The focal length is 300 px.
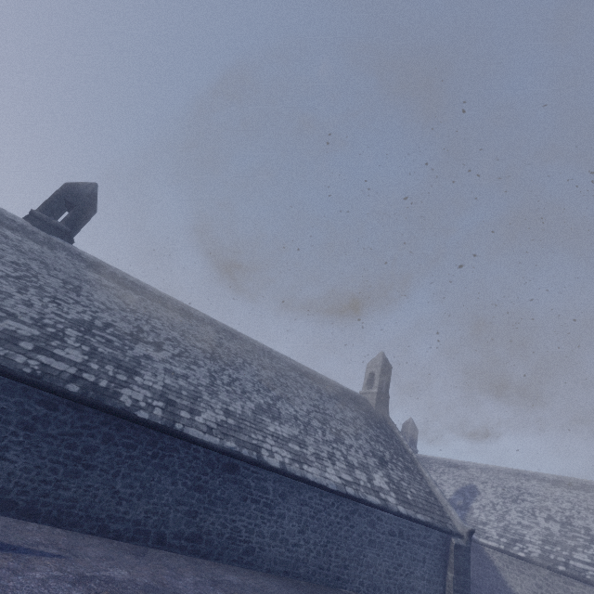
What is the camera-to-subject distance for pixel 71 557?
250 inches

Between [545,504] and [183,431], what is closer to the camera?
[183,431]

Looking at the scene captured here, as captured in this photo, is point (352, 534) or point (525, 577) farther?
point (525, 577)

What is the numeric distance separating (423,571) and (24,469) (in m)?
15.2

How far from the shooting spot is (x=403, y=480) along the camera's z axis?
15172mm

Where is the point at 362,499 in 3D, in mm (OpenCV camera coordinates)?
(2633, 8162, 11953)

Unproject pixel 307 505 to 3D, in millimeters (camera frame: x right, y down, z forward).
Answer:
(393, 7662, 10922)

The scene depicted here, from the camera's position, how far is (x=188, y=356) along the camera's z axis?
13078 millimetres

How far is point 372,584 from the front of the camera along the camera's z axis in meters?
11.3

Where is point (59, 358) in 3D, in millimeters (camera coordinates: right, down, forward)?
(-7155, 1862, 8961)

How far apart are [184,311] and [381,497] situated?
1334 cm

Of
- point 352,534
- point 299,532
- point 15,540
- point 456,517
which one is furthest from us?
point 456,517

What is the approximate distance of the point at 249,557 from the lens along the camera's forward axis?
31.0 feet

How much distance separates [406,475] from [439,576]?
12.9ft

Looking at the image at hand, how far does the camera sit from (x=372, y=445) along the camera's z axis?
16281 mm

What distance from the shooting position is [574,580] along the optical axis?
16453mm

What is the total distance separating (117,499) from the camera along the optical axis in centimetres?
822

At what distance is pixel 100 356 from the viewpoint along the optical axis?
9.98m

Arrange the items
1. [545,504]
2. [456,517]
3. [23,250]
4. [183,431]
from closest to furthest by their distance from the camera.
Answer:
[183,431]
[23,250]
[456,517]
[545,504]

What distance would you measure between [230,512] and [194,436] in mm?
2725

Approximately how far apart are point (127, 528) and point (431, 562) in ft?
41.7

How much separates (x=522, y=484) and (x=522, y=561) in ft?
24.9

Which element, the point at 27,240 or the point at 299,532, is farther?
the point at 27,240
